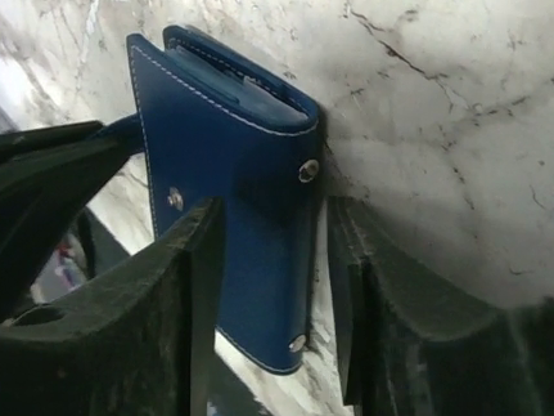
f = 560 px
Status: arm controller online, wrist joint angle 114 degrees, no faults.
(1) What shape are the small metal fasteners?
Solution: Round
(2) Side offset from my fingertips to the pale pocket layers at (x=242, y=86)? In centimeters, please. Positive means right.
Solution: -1.0
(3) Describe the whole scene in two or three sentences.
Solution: A dark blue folded wallet or card holder with light stitching sits on a pale marbled surface with dark veins. Black gripper fingers reach in from the bottom, and another dark shape comes in from the left. The lower left background is blurry and cluttered.
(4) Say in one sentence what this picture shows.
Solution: A dark blue wallet or card holder with pale stitching is on a marbled surface, with black gripper fingers in front of it.
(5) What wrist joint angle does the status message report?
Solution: 114 degrees
(6) How much more must the gripper move forward for its fingers to be level with the pale pocket layers at (x=242, y=86)? In centimeters, please.
Solution: 3.0
